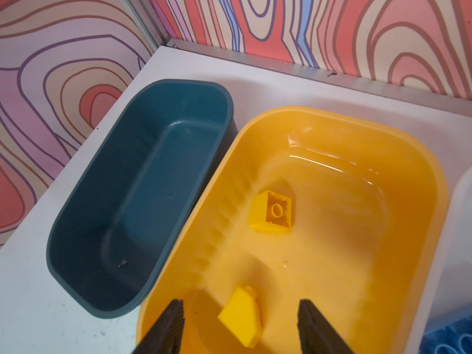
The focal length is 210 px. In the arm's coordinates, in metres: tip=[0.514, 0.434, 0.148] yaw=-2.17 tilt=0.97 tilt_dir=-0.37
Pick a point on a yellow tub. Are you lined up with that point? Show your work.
Yellow tub: at (362, 180)
Spot straight below the gripper: (275, 307)
Offset right in the picture ≈ 0.098 m
Offset up in the picture ≈ 0.105 m
Picture right, in the arm's axes = (cos(yaw), sin(yaw)) = (cos(-2.17), sin(-2.17)) = (-0.564, -0.826)
Picture up, in the arm's axes = (-sin(yaw), cos(yaw)) = (0.826, -0.564)
Move = offset right × picture right + offset up × picture up = 0.098 × (-0.564, -0.826) + 0.105 × (0.826, -0.564) = (0.031, -0.140) m
New position = tip + move = (0.514, 0.434) + (0.031, -0.140) = (0.545, 0.294) m
Distance to move = √(0.031² + (-0.140)²) = 0.143 m
Lined up (within 0.02 m)? 0.143 ≥ 0.02, so no
